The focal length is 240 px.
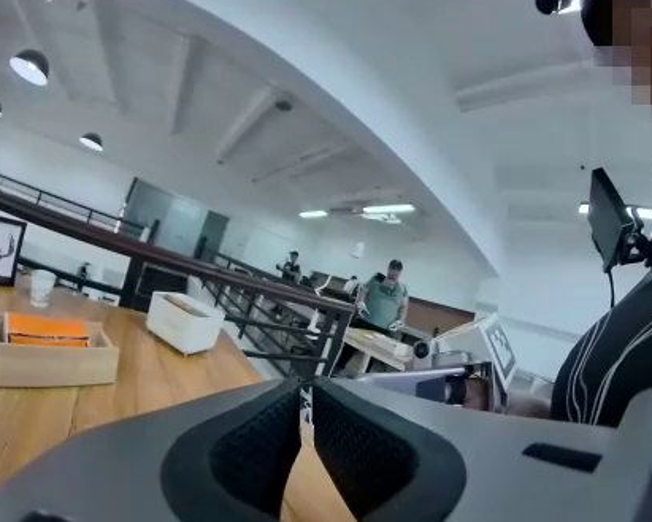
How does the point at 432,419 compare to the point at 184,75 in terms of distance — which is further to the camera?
the point at 184,75

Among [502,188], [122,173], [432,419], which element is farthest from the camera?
[122,173]

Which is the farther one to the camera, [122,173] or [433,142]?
[122,173]

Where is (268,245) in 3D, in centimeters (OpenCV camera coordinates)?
(-145.7, -40.9, 600.1)

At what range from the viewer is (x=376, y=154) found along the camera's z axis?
1.82 m

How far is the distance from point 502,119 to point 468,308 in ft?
10.61

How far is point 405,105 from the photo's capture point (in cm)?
187.0

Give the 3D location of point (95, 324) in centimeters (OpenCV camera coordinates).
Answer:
(-50.8, 14.5, 38.8)

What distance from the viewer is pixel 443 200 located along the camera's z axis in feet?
7.30

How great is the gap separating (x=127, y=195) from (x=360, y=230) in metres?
5.81

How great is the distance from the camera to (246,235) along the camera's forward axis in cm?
587.4

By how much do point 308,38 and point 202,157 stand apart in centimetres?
507.4

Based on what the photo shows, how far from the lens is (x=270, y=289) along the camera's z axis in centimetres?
126.3

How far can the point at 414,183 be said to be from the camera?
204.3 cm

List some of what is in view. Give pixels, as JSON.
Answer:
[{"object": "holder", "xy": [53, 362]}]

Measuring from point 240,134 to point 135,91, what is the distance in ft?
8.12

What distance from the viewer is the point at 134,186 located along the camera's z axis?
14.599 feet

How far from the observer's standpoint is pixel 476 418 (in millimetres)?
68
